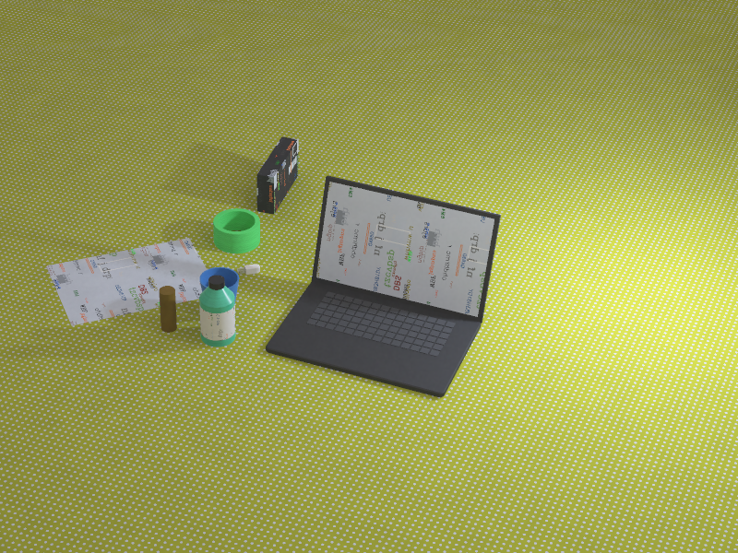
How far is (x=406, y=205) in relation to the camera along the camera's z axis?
119.55 inches

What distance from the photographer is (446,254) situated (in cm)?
303.5

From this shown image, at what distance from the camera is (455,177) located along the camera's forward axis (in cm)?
349.7

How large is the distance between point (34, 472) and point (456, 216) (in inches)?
35.99

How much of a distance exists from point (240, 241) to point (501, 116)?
823mm

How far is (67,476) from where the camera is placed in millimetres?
2676

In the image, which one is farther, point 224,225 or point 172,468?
point 224,225

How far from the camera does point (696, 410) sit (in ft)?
9.42

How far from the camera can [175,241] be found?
3.26 m

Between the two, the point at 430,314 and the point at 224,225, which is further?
the point at 224,225

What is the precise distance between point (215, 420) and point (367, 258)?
1.595 ft

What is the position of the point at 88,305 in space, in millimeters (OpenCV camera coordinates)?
(-542, 56, 3070)

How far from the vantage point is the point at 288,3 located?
4179mm

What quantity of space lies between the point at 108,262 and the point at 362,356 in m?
0.59

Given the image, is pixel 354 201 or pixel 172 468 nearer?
pixel 172 468

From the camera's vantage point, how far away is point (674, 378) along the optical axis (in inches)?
115.95

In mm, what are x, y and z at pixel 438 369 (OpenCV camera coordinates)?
(128, 171, 2926)
